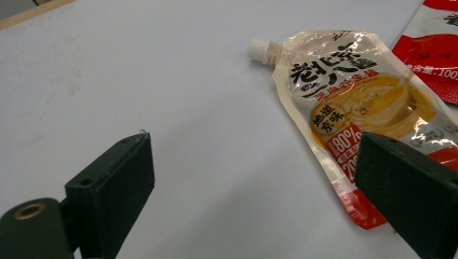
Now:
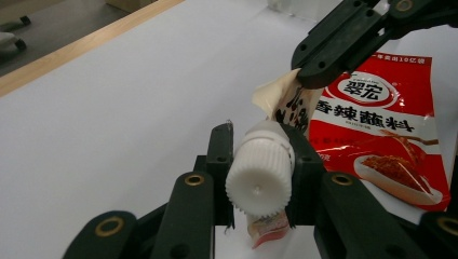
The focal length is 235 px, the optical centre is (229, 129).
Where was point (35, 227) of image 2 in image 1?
[107, 95]
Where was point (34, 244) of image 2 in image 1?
[105, 108]
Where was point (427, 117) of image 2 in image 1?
out of view
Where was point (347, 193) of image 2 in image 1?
on the gripper
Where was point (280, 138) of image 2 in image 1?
moved
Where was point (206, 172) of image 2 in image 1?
on the gripper
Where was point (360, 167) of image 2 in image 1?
out of view
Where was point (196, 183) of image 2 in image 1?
on the gripper
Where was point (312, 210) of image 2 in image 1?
on the gripper
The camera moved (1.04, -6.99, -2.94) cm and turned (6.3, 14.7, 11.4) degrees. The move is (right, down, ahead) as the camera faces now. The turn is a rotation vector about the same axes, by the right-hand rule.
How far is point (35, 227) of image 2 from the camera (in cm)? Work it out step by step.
Same point in image 1: (107, 95)
Lens distortion: small
Without the rotation = (107, 95) rotated by (-6.3, -14.7, -11.4) degrees = (15, 153)
Shift in y = 153 - 227 = -74 px
Pixels from centre = 153 - 129 = 24 px
Depth = (focal length × move down - pixels from centre × move ahead) / shift = (235 × (-6.99) - 24 × (-2.94)) / (-74) = (-1642.65 - (-70.56)) / (-74) = -1572.09 / (-74) = 21.2 cm
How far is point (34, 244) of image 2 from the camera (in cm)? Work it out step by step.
Same point in image 1: (105, 108)
Lens distortion: small
Without the rotation = (105, 108) rotated by (-6.3, -14.7, -11.4) degrees = (14, 169)
Shift in y = 169 - 244 = -75 px
Pixels from centre = 169 - 129 = 40 px
Depth = (focal length × move down - pixels from centre × move ahead) / shift = (235 × (-6.99) - 40 × (-2.94)) / (-75) = (-1642.65 - (-117.6)) / (-75) = -1525.05 / (-75) = 20.3 cm
